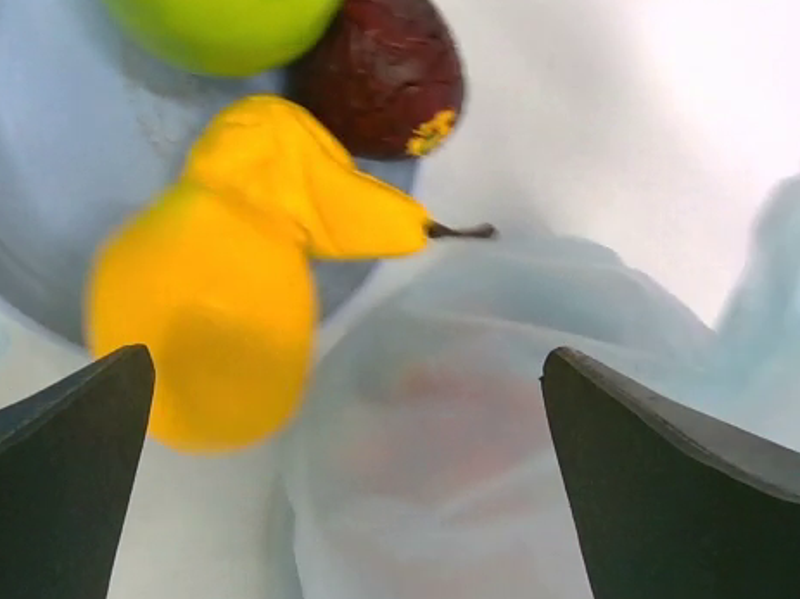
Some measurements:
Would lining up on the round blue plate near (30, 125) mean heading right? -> Nope.
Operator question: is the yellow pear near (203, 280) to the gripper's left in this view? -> Yep.
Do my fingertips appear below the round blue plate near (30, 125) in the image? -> Yep.
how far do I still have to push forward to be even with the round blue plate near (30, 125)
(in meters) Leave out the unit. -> 0.095
